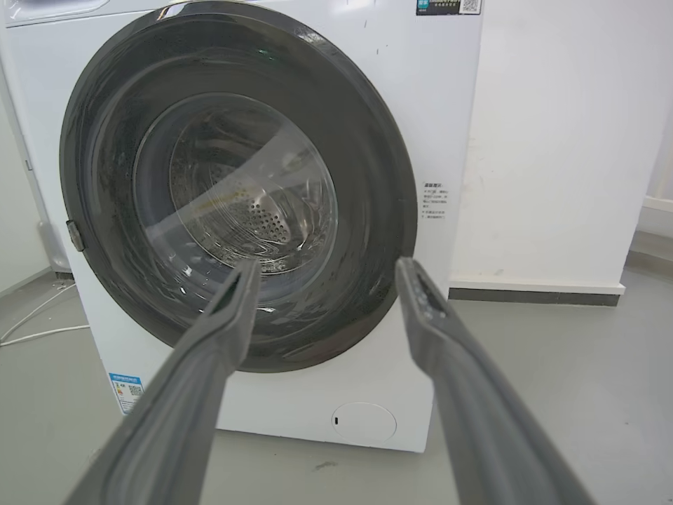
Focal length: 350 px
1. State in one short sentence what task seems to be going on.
The gripper seems to be approaching a washing machine, perhaps to open its door.
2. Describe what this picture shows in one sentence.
Two grey gripper fingers point toward a white front-loading washing machine with a closed round dark-rimmed door, standing on a grey floor in a pale room.
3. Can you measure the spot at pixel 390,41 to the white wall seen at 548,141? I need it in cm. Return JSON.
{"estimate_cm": 76.5}
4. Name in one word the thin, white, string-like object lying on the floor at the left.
Cable
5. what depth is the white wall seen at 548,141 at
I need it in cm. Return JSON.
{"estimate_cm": 95.4}
